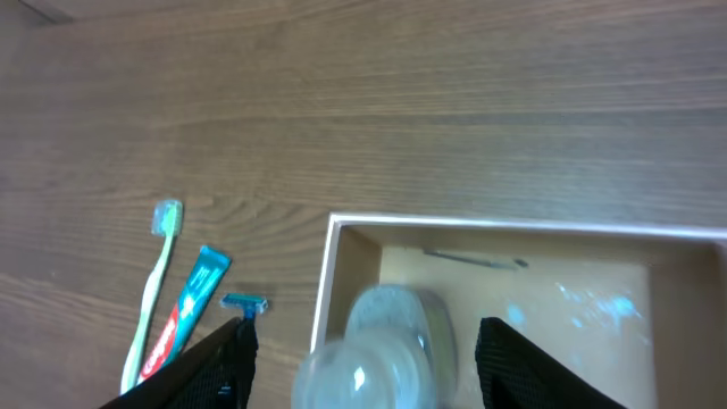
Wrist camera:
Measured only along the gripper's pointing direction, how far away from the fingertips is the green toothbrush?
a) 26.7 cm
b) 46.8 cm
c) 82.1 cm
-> a
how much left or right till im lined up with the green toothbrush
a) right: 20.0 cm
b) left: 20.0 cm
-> b
